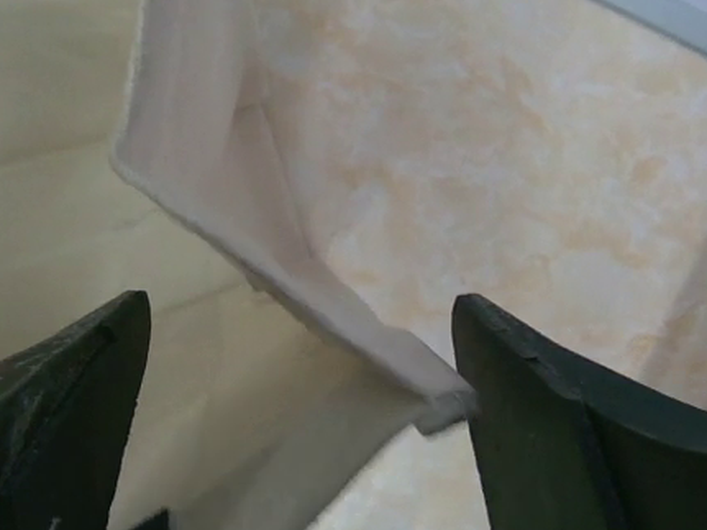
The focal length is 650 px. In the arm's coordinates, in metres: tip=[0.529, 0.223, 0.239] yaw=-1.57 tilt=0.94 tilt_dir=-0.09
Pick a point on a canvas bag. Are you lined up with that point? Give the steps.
Canvas bag: at (10, 23)
Spot straight below the gripper: (258, 263)
Error right in the image ≈ -0.134 m
Error up in the image ≈ 0.126 m
Image right, in the arm's axes = (cos(yaw), sin(yaw)) = (cos(-1.57), sin(-1.57)) = (0.001, -1.000)
Image up, in the arm's axes = (-sin(yaw), cos(yaw)) = (1.000, 0.001)
Move = error right × image right + error up × image up = -0.134 × (0.001, -1.000) + 0.126 × (1.000, 0.001) = (0.126, 0.134) m
New position = tip + move = (0.529, 0.223) + (0.126, 0.134) = (0.655, 0.357) m
Distance to move = √(0.126² + 0.134²) = 0.184 m
Lined up (within 0.02 m)? 0.184 ≥ 0.02, so no
